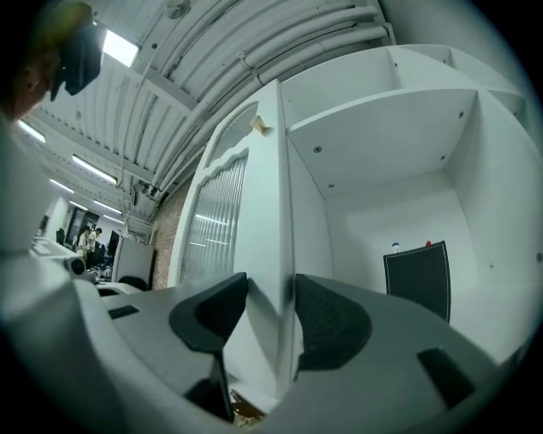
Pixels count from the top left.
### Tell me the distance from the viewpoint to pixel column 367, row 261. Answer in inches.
Somewhere near 9.9 inches.

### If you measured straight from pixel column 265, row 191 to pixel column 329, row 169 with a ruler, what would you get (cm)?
My estimate is 20.0 centimetres.

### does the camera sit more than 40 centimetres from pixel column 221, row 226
Nope

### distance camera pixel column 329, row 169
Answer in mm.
The depth is 257 millimetres.

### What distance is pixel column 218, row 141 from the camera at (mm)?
355 millimetres from the camera.

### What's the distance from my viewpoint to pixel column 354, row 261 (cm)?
27.1 centimetres from the camera.

